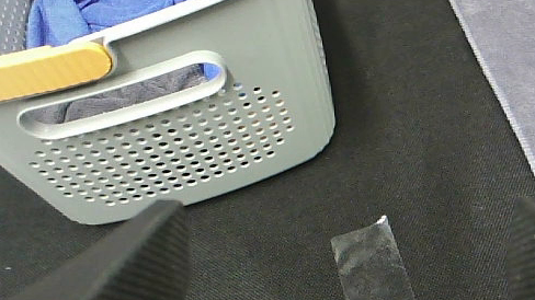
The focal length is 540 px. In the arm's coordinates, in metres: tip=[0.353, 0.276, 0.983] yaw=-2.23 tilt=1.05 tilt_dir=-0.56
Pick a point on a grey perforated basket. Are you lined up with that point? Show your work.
Grey perforated basket: pixel (190, 146)
Going straight down, the gripper lands: below the image
Error right in the image ≈ -0.133 m
Error up in the image ≈ 0.155 m
Image right, in the arm's axes = (cos(yaw), sin(yaw)) = (cos(-2.23), sin(-2.23)) = (-0.612, -0.790)
Image up, in the arm's axes = (-sin(yaw), cos(yaw)) = (0.790, -0.612)
Move = error right * image right + error up * image up = -0.133 * (-0.612, -0.790) + 0.155 * (0.790, -0.612) = (0.204, 0.010) m
Target = tip + move = (0.353, 0.276) + (0.204, 0.010) = (0.557, 0.286) m
Length of the move = sqrt(0.204^2 + 0.010^2) = 0.204 m
Lined up (within 0.02 m)? 0.204 >= 0.02, so no
